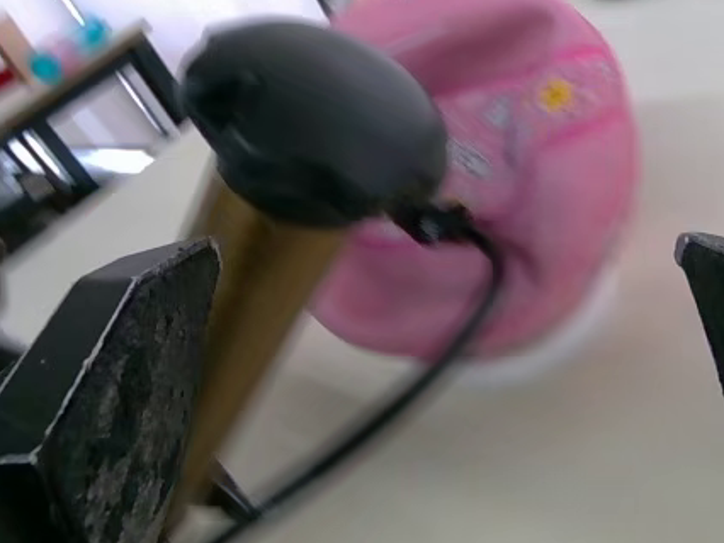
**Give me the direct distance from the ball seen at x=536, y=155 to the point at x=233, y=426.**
around 15.6 centimeters

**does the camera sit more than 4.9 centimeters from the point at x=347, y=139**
yes

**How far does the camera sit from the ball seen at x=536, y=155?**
around 25.3 centimeters

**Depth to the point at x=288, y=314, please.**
around 14.0 centimeters

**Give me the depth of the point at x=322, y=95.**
around 10.2 centimeters

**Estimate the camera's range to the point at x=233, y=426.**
around 16.4 centimeters

